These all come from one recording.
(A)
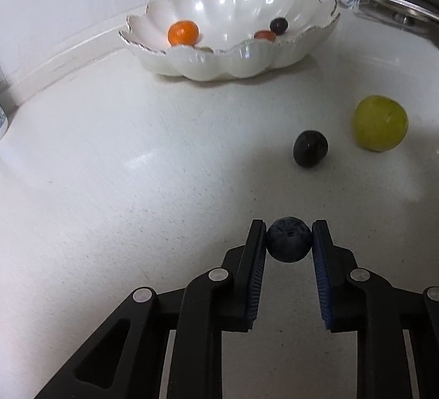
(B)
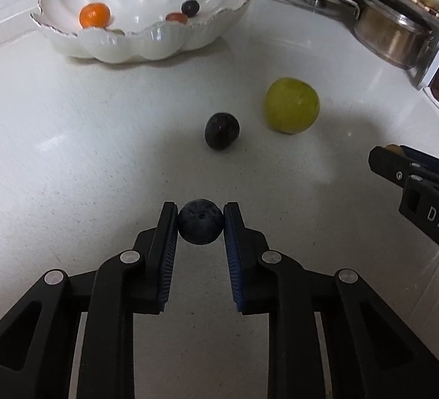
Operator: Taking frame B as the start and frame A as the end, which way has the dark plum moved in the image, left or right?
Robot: right
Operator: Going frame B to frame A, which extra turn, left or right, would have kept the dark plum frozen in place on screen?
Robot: right
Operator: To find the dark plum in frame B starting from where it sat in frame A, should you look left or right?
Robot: left
